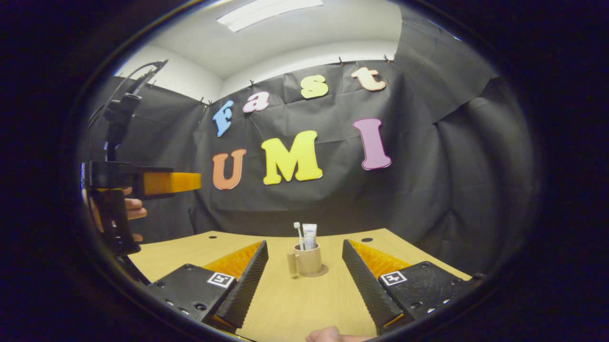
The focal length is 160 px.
point 243,90 or point 337,182 in front:
Point 337,182
distance from camera to point 403,183:
65.9 cm
point 187,156 depth value:
115.2 cm
